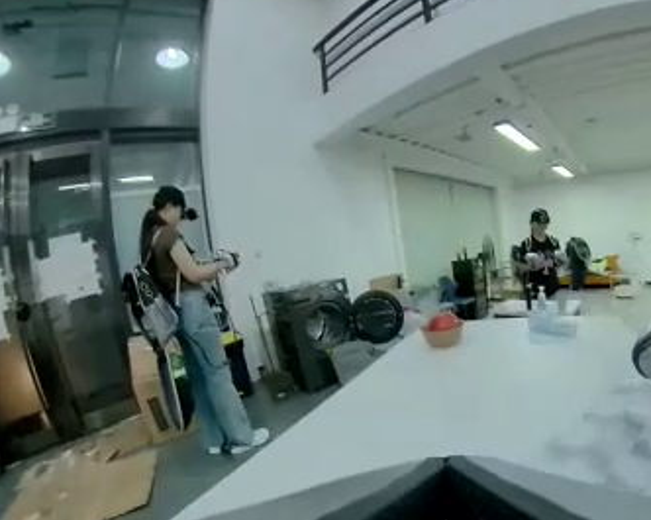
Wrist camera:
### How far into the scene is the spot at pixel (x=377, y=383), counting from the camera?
Approx. 52.1 centimetres

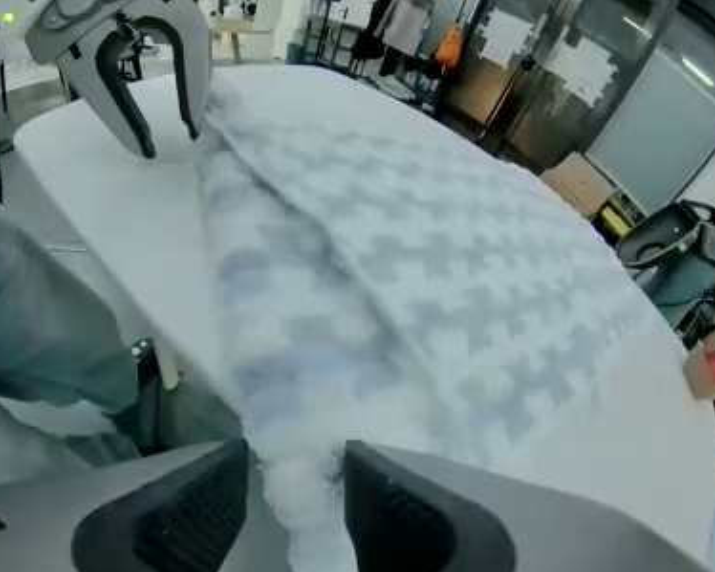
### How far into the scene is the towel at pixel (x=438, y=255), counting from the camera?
Approx. 21.6 centimetres

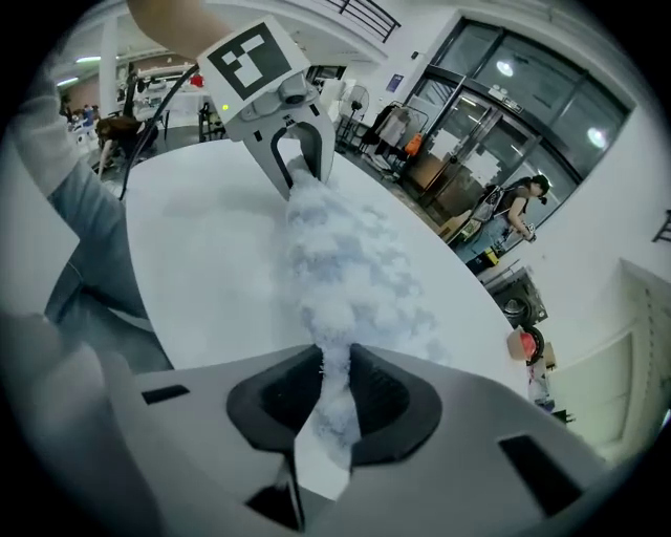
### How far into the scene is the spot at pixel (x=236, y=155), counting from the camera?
Approx. 26.3 centimetres

